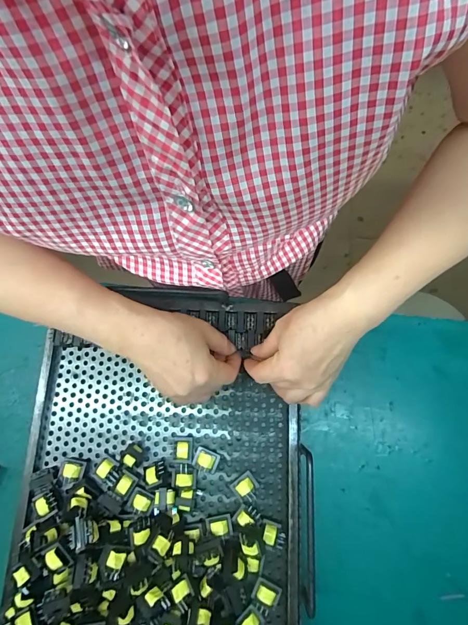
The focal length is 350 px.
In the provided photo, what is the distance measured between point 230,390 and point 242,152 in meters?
0.27

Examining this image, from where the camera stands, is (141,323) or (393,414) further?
(393,414)

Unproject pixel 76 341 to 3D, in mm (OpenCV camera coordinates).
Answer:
(-173, 32, 388)

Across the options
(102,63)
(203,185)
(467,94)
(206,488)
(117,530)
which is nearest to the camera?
(102,63)

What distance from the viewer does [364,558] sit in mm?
350

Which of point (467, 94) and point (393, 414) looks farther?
point (393, 414)

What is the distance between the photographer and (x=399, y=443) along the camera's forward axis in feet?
1.21

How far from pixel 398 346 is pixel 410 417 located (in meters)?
0.08

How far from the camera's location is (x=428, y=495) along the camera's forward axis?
0.36 metres

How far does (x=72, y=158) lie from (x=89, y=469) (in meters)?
0.31

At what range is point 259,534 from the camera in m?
0.33

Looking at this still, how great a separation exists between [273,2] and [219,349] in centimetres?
26.4

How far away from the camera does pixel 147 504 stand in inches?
13.55

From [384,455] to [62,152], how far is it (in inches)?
15.05

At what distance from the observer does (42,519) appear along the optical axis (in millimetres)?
341

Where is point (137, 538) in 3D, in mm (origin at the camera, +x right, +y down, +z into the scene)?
(-88, 205, 321)

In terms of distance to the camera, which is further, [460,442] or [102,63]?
[460,442]

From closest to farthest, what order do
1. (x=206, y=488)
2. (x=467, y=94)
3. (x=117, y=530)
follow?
1. (x=467, y=94)
2. (x=117, y=530)
3. (x=206, y=488)

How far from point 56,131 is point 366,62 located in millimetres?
133

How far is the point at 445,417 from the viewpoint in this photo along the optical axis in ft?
1.23

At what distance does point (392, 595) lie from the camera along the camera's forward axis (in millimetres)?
342

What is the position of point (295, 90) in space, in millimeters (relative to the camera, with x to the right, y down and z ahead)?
(26, -95, 151)

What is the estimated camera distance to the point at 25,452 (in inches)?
14.79
